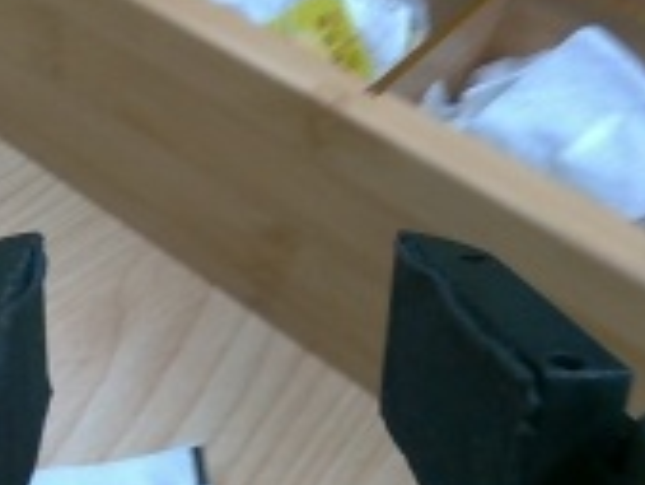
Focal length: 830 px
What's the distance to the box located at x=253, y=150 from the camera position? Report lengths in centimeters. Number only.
19.2

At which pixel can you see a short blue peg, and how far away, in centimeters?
no short blue peg in view

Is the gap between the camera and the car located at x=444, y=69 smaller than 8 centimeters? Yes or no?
can't see any car

